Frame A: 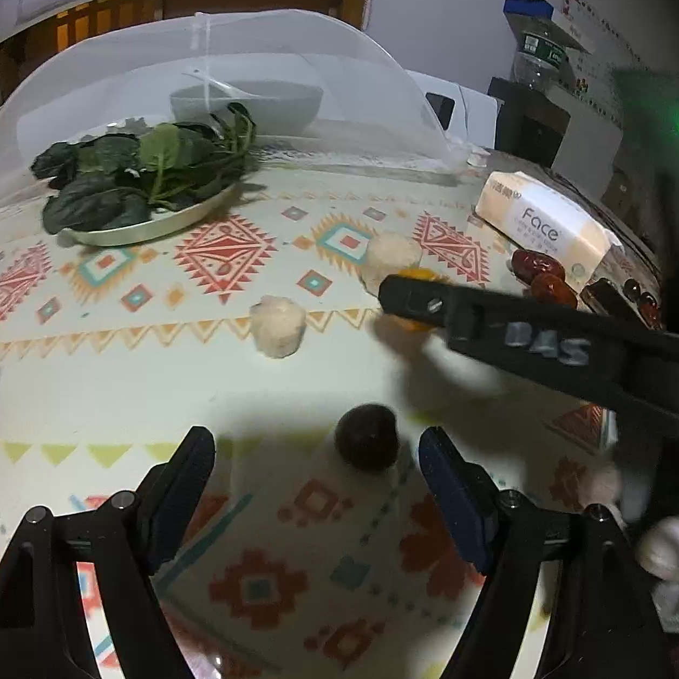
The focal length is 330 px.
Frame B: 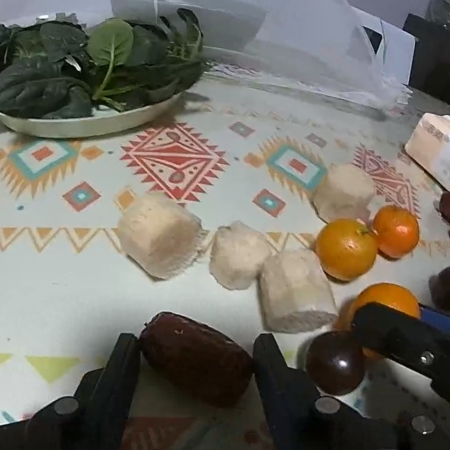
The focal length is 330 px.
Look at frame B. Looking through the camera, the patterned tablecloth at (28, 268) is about 5.7 inches away.
